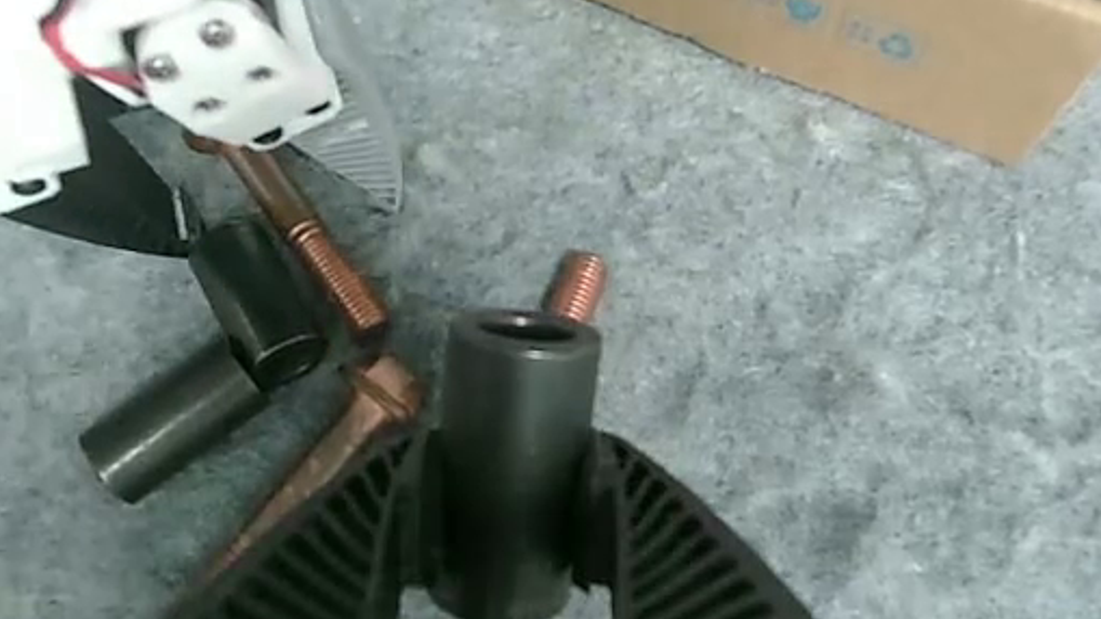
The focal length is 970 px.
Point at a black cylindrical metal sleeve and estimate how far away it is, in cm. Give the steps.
Pixel: (200, 399)
Edge pixels: (145, 386), (196, 456)
Size in the image = √((196 - 145)² + (456 - 386)²) = 87 px
True size ≈ 1.8 cm
Depth = focal length · true size / size in the image = 970 · 1.8 / 87 = 20.1 cm
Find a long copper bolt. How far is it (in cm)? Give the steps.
Pixel: (574, 295)
Edge pixels: (554, 276), (603, 295)
Size in the image = √((603 - 554)² + (295 - 276)²) = 53 px
True size ≈ 1.2 cm
Depth = focal length · true size / size in the image = 970 · 1.2 / 53 = 22.0 cm
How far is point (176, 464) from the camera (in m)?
0.194
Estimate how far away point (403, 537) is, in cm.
11.1
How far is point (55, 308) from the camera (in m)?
0.220
